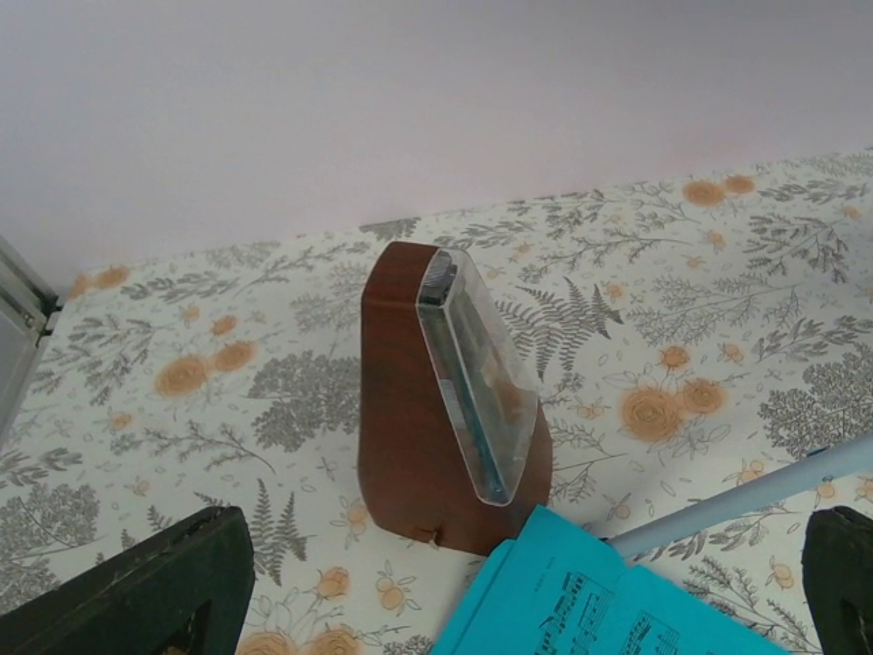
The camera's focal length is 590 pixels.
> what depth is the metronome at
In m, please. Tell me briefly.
About 0.278m.
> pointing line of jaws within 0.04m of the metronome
no
